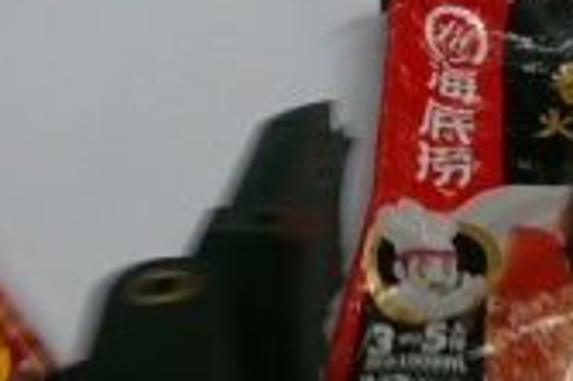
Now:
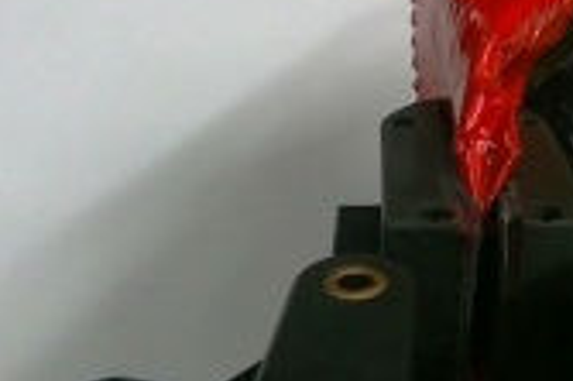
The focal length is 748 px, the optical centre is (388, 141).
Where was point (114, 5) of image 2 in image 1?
out of view
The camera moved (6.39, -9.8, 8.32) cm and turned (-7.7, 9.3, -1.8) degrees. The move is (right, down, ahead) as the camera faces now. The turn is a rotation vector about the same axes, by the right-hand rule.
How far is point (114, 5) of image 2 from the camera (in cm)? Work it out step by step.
Same point in image 1: out of view, so can't triangulate
Estimated depth ~ 25.0 cm
